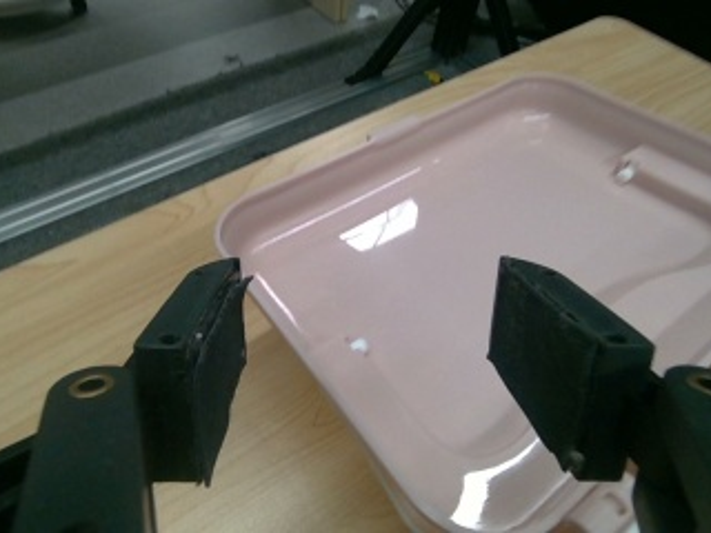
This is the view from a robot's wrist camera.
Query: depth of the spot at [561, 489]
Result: approximately 144mm
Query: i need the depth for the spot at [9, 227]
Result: approximately 1018mm
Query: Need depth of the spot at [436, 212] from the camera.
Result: approximately 232mm
